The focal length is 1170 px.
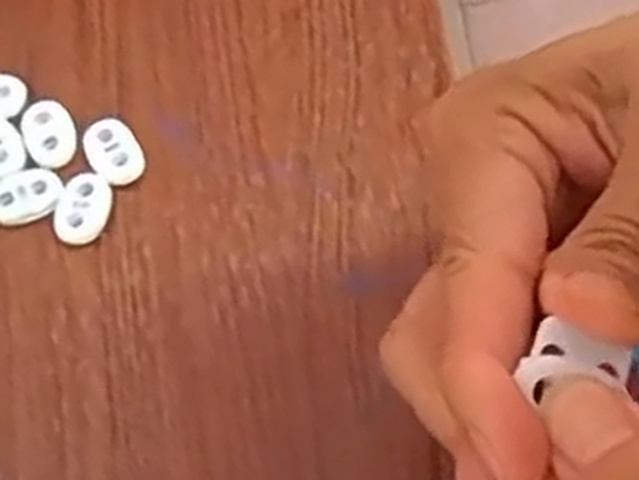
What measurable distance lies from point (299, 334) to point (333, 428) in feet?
0.096

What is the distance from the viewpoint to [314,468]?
310 mm

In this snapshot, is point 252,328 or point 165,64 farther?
point 165,64

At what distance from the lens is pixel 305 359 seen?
1.063 feet

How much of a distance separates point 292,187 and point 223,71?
0.052 m

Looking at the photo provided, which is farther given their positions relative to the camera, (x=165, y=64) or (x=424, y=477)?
(x=165, y=64)

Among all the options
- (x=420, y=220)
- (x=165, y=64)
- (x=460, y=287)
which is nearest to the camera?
(x=460, y=287)

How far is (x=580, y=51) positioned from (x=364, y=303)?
108 millimetres

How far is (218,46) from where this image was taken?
382 mm

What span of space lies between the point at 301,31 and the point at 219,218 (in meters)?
0.072

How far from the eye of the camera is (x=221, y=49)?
0.381 m

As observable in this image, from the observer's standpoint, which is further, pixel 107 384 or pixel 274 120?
pixel 274 120

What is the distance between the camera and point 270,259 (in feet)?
1.118

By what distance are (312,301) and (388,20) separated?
0.337 feet

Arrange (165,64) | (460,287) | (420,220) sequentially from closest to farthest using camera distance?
1. (460,287)
2. (420,220)
3. (165,64)

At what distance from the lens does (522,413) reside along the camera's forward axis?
0.205m

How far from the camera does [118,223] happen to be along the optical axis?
35.3 centimetres

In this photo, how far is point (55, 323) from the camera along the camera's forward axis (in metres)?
0.340

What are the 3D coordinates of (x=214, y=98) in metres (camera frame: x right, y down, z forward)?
(-0.033, -0.044, 0.372)

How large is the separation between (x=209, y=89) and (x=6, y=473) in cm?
13.4

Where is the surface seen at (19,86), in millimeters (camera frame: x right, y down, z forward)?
(-94, -48, 373)

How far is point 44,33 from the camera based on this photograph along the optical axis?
15.29 inches

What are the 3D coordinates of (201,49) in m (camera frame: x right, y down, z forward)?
(-0.038, -0.061, 0.382)
